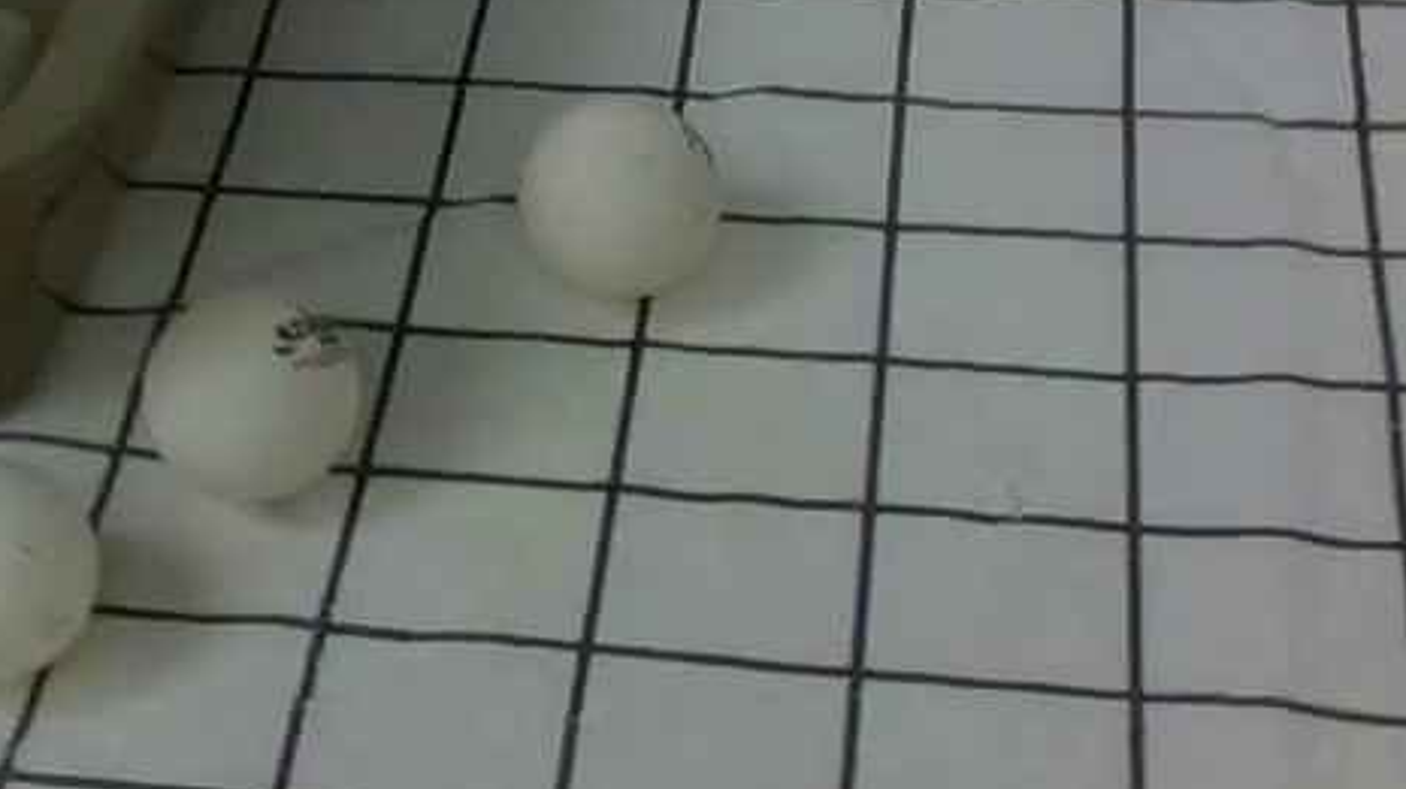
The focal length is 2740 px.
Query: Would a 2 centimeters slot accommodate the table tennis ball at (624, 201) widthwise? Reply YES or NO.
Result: NO
